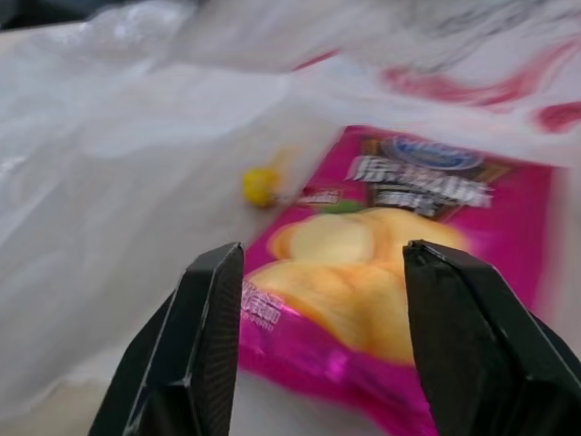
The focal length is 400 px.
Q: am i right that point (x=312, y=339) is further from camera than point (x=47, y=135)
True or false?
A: False
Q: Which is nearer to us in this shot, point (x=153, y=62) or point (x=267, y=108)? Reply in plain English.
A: Point (x=267, y=108) is nearer the lens.
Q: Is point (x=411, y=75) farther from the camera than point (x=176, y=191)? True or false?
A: True
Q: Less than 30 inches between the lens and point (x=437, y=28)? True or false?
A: True
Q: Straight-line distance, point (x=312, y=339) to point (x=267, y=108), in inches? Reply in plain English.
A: They're about 8.9 inches apart.
